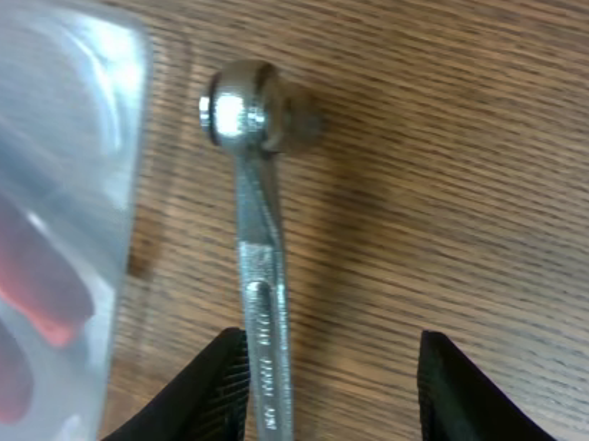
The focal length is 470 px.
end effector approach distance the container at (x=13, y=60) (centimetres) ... 5
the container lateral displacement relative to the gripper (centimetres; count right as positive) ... -8
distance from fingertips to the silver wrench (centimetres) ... 5
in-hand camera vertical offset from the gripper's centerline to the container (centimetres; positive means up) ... 5
